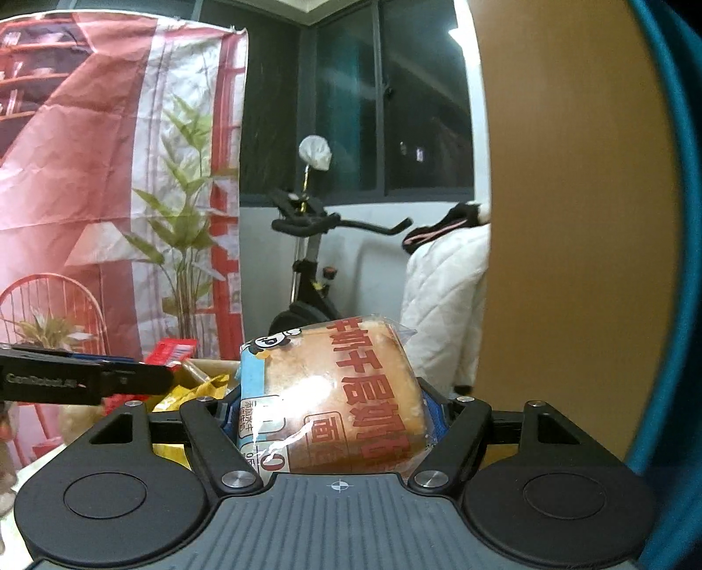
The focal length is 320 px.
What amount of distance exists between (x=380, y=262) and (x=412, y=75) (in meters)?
1.02

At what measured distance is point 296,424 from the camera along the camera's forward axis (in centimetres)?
9.8

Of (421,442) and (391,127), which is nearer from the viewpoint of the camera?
(421,442)

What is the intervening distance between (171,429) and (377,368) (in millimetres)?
69

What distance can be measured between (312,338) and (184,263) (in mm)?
1053

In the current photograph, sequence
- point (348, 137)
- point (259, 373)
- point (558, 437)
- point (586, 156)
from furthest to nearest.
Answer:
point (348, 137)
point (586, 156)
point (259, 373)
point (558, 437)

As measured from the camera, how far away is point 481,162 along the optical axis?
3.549 feet

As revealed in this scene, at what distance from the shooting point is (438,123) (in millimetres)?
1328

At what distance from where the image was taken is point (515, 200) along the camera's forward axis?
44.4cm

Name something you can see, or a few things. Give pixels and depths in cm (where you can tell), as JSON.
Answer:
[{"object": "red packet", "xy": [169, 350]}, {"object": "yellow bag", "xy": [205, 387]}, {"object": "bread", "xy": [338, 394], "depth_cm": 10.4}]

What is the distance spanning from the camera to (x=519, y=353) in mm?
478

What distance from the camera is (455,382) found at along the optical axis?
76.6cm

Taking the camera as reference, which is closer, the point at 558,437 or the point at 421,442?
the point at 558,437

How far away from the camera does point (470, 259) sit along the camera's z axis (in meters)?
0.68

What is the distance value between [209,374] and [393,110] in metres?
1.64

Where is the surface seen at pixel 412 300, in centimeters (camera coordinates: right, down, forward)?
(18.8, -1.4, 81.8)

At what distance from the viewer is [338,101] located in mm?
1752

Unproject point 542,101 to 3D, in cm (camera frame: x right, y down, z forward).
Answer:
(32.7, -32.7, 37.4)
